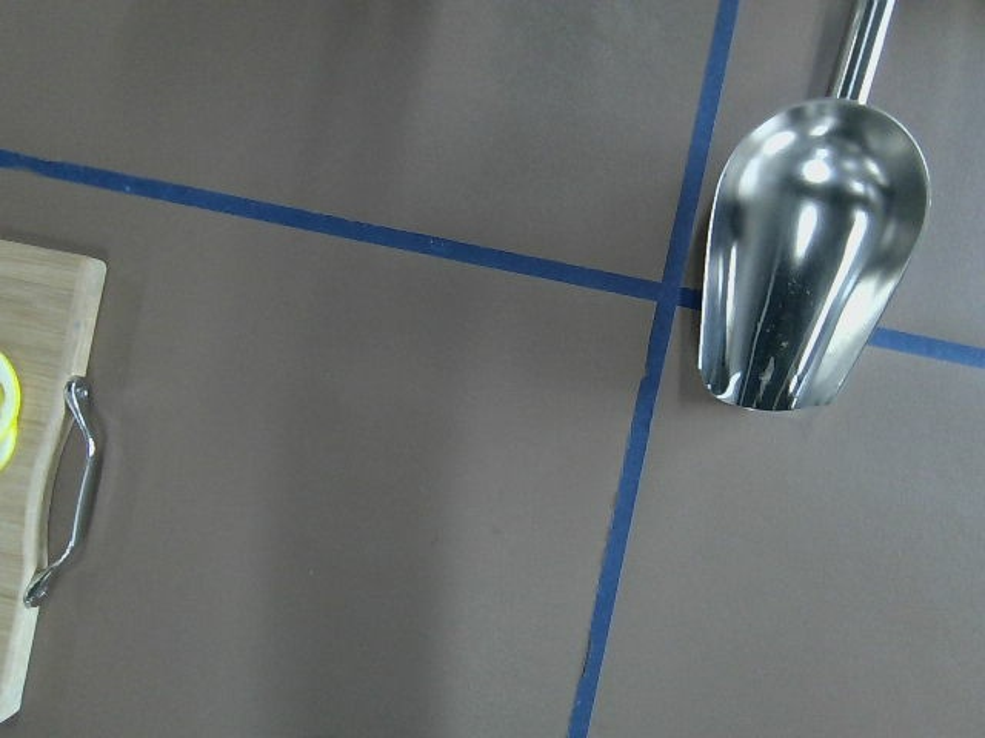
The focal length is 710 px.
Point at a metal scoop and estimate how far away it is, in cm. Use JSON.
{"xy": [807, 262], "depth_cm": 33.7}
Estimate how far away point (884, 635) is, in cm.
36.7
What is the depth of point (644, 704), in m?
0.368
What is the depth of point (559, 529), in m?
0.369
